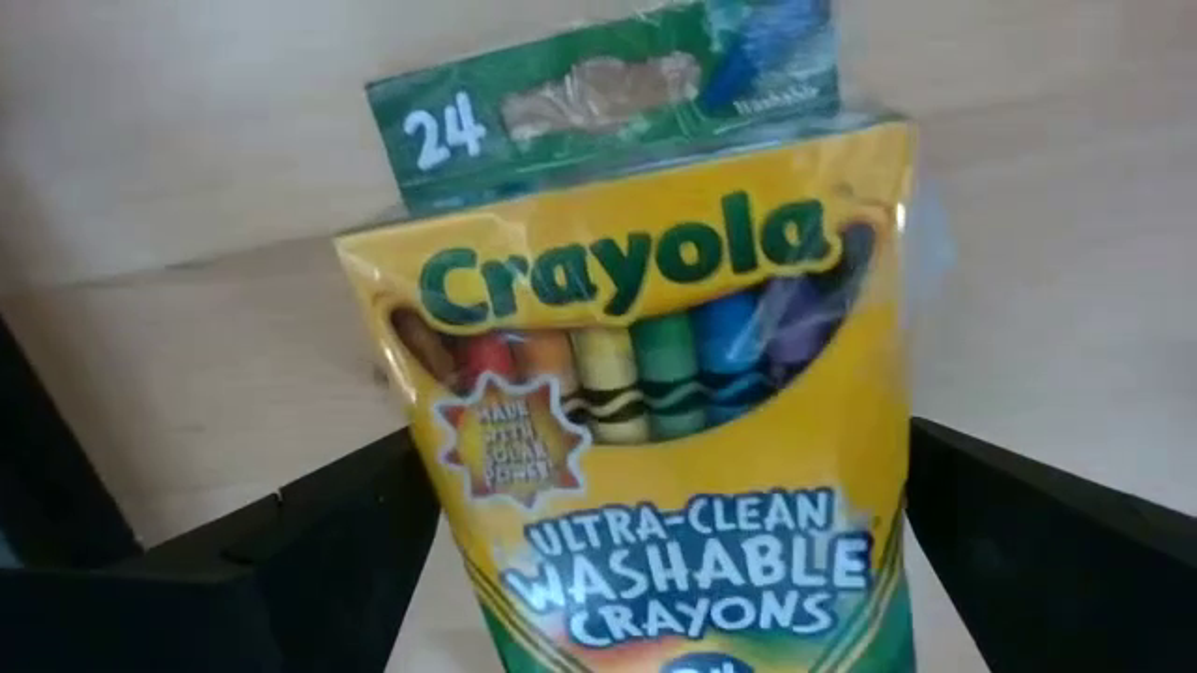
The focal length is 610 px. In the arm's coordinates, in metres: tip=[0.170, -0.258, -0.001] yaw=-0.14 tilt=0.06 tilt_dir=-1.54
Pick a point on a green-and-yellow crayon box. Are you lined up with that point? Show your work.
Green-and-yellow crayon box: at (655, 430)
Spot straight below the gripper: (659, 448)
Offset right in the picture ~ -0.004 m
Offset up in the picture ~ 0.018 m
Picture right, in the arm's axes = (cos(yaw), sin(yaw)) = (cos(-0.14), sin(-0.14)) = (0.990, -0.140)
Picture up, in the arm's axes = (-sin(yaw), cos(yaw)) = (0.140, 0.990)
Move = offset right * picture right + offset up * picture up = -0.004 * (0.990, -0.140) + 0.018 * (0.140, 0.990) = (-0.001, 0.018) m
Target = tip + move = (0.170, -0.258) + (-0.001, 0.018) = (0.169, -0.240) m
Distance to move = sqrt((-0.001)**2 + 0.018**2) = 0.018 m
Lined up (within 0.02 m)? 0.018 < 0.02, so yes
